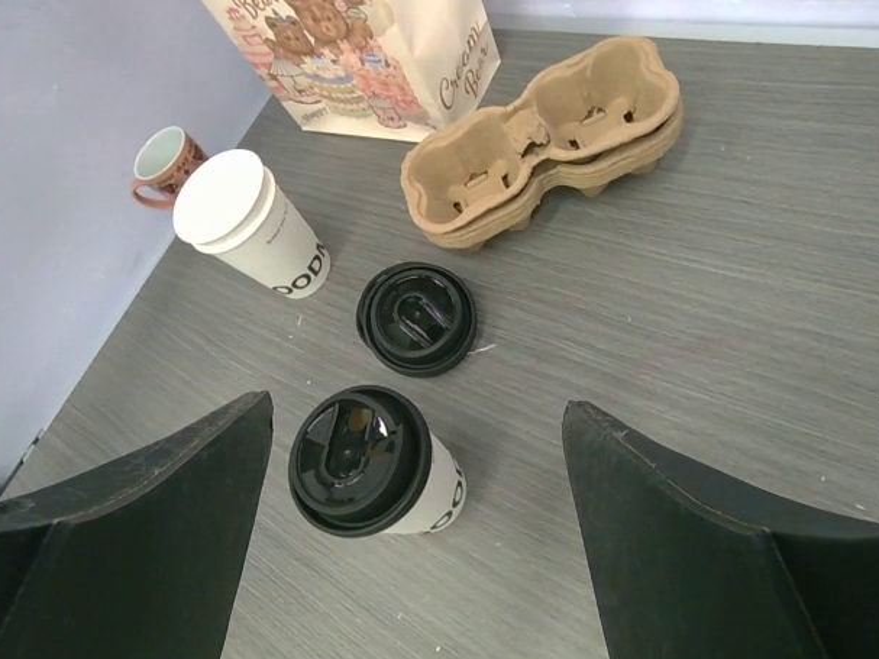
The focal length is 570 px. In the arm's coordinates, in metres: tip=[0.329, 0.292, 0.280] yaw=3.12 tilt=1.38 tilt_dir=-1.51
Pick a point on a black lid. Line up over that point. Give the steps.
Black lid: at (414, 315)
Spot straight below the gripper: (582, 553)
Error right in the picture ~ -0.099 m
Error up in the picture ~ 0.173 m
Picture right, in the arm's axes = (cos(yaw), sin(yaw)) = (cos(3.12), sin(3.12)) = (-1.000, 0.022)
Picture up, in the arm's axes = (-sin(yaw), cos(yaw)) = (-0.022, -1.000)
Move = error right * picture right + error up * picture up = -0.099 * (-1.000, 0.022) + 0.173 * (-0.022, -1.000) = (0.095, -0.175) m
Goal = tip + move = (0.329, 0.292) + (0.095, -0.175) = (0.424, 0.117) m
Distance to move = sqrt(0.095**2 + (-0.175)**2) = 0.199 m
Already lined up (within 0.02 m)? 0.199 >= 0.02, so no
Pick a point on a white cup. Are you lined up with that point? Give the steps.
White cup: at (235, 213)
Spot straight below the gripper: (582, 553)
Error right in the picture ~ -0.212 m
Error up in the picture ~ 0.240 m
Picture right, in the arm's axes = (cos(yaw), sin(yaw)) = (cos(3.12), sin(3.12)) = (-1.000, 0.022)
Picture up, in the arm's axes = (-sin(yaw), cos(yaw)) = (-0.022, -1.000)
Move = error right * picture right + error up * picture up = -0.212 * (-1.000, 0.022) + 0.240 * (-0.022, -1.000) = (0.207, -0.245) m
Goal = tip + move = (0.329, 0.292) + (0.207, -0.245) = (0.536, 0.047) m
Distance to move = sqrt(0.207**2 + (-0.245)**2) = 0.321 m
Lined up (within 0.02 m)? 0.321 >= 0.02, so no
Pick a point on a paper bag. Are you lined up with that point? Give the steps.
Paper bag: at (372, 68)
Spot straight below the gripper: (582, 553)
Error right in the picture ~ -0.116 m
Error up in the picture ~ 0.397 m
Picture right, in the arm's axes = (cos(yaw), sin(yaw)) = (cos(3.12), sin(3.12)) = (-1.000, 0.022)
Picture up, in the arm's axes = (-sin(yaw), cos(yaw)) = (-0.022, -1.000)
Move = error right * picture right + error up * picture up = -0.116 * (-1.000, 0.022) + 0.397 * (-0.022, -1.000) = (0.107, -0.400) m
Goal = tip + move = (0.329, 0.292) + (0.107, -0.400) = (0.436, -0.108) m
Distance to move = sqrt(0.107**2 + (-0.400)**2) = 0.414 m
Lined up (within 0.02 m)? 0.414 >= 0.02, so no
